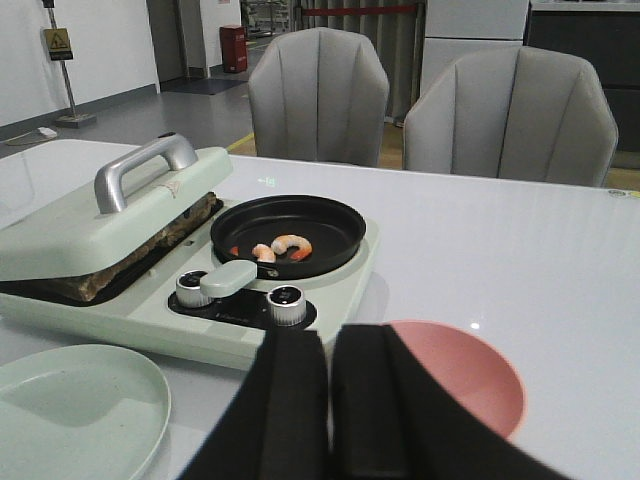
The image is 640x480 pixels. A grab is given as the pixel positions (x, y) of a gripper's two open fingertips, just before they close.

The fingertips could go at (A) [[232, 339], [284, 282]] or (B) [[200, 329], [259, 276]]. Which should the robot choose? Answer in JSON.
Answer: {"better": "B", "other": "slips"}

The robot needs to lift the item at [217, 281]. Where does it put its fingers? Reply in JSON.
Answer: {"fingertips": [[198, 294], [271, 301]]}

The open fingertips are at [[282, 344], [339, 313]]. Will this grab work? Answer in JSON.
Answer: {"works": false, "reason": "misses"}

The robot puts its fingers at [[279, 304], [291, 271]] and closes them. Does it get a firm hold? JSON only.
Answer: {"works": false, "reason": "finger_hits_object"}

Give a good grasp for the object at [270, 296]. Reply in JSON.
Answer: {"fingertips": [[261, 329], [317, 299]]}

